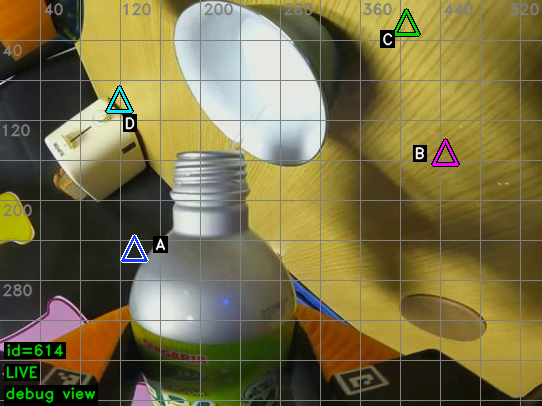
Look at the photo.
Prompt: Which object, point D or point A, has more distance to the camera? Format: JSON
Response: {"estimate": "point A"}

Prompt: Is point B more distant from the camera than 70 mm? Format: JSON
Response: {"estimate": true}

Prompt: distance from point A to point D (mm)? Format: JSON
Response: {"estimate_mm": 326}

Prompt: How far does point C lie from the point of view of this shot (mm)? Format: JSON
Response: {"estimate_mm": 101}

